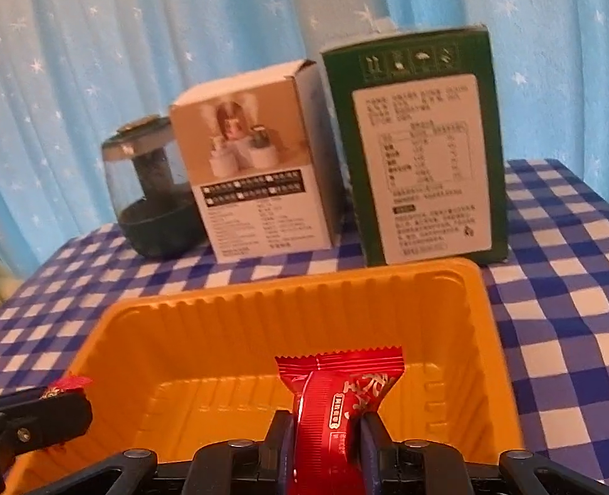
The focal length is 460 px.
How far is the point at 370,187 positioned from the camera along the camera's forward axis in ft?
1.214

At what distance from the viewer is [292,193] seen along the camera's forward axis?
0.468 metres

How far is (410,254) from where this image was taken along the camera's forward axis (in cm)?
39.3

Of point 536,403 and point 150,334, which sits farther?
point 150,334

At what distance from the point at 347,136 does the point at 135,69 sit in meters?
0.621

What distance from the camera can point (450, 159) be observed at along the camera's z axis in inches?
13.89

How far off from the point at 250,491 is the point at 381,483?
26 millimetres

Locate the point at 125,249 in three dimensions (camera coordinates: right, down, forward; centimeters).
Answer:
(-25.4, -0.3, 63.6)

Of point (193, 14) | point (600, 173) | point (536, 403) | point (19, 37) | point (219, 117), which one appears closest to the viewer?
point (536, 403)

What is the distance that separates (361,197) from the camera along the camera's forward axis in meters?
0.374

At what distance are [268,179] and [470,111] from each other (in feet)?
0.695

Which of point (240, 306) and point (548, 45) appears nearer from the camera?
point (240, 306)

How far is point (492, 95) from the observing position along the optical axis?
1.070 feet

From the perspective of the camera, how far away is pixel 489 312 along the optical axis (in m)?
0.240

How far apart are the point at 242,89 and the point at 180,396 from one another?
28.1 centimetres

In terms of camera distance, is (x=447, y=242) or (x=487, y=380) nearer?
(x=487, y=380)

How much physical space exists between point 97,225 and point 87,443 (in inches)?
34.05

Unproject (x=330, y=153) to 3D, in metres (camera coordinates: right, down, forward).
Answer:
(0.027, -0.101, 0.498)

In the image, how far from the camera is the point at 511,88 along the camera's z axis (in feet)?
1.876

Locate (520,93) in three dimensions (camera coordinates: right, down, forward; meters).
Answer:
(0.289, -0.219, 0.571)

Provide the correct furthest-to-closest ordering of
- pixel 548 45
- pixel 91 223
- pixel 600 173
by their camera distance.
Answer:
pixel 91 223 > pixel 600 173 > pixel 548 45

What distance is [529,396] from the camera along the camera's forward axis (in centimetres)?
25.9

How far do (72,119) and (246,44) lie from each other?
0.448m
